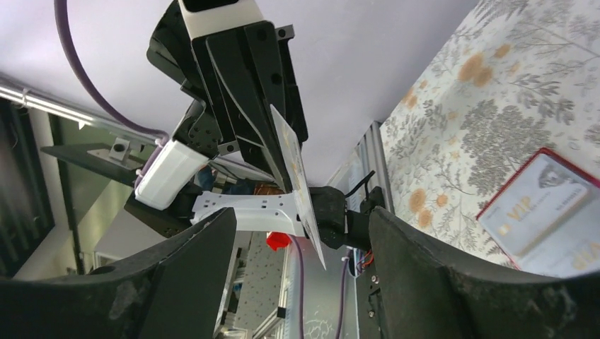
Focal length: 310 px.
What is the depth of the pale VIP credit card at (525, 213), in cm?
28.5
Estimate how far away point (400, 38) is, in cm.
59.5
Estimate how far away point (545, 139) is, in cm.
31.5
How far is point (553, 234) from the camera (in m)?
0.27
